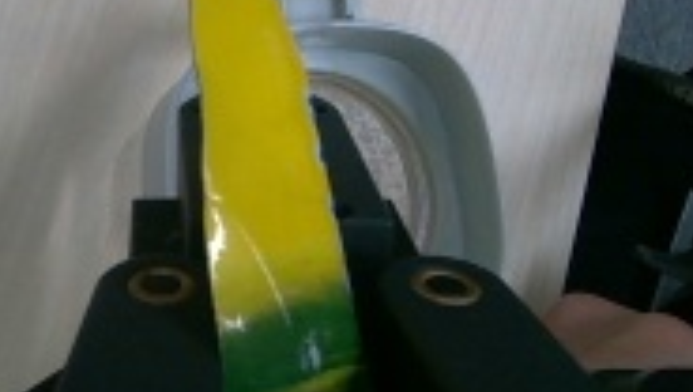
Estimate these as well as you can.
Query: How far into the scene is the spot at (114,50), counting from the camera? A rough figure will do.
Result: About 0.27 metres
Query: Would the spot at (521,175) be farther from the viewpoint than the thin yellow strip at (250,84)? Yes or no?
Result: Yes
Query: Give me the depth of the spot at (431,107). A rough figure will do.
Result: About 0.20 metres
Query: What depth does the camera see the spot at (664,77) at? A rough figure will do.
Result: About 0.36 metres
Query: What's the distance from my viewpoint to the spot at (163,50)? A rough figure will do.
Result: About 0.27 metres
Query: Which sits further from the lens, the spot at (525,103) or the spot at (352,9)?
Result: The spot at (525,103)
